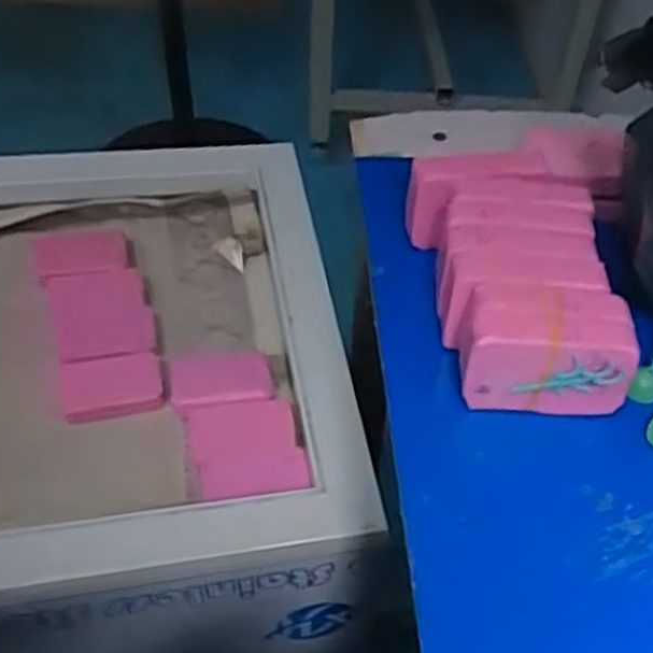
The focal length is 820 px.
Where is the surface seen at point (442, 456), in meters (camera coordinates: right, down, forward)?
(0.051, 0.057, 0.351)

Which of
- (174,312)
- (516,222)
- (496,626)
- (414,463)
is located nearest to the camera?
(496,626)

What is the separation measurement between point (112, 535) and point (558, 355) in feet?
0.927

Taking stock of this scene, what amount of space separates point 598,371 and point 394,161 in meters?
0.202

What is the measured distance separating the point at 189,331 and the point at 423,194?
0.995ft

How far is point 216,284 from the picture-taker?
698mm

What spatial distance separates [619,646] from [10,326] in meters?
0.519

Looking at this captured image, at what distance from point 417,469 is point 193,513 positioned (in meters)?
0.193

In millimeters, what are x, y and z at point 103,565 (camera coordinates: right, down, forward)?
(-125, 135, 463)

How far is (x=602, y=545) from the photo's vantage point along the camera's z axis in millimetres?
315

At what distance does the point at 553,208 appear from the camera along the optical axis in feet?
1.275

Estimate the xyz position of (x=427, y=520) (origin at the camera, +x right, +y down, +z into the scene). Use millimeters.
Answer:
(42, 80, 328)

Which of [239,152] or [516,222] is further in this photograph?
[239,152]

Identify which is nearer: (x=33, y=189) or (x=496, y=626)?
(x=496, y=626)

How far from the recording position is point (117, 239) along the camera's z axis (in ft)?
2.331

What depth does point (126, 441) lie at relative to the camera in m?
0.580

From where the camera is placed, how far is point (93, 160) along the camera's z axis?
73.8 cm

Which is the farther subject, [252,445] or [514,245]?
[252,445]

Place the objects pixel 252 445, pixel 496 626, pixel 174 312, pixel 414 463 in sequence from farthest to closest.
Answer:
1. pixel 174 312
2. pixel 252 445
3. pixel 414 463
4. pixel 496 626

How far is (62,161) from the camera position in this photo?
0.728 metres

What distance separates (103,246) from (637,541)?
1.696 feet

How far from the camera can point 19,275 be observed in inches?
26.99

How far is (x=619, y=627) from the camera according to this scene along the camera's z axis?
291 mm
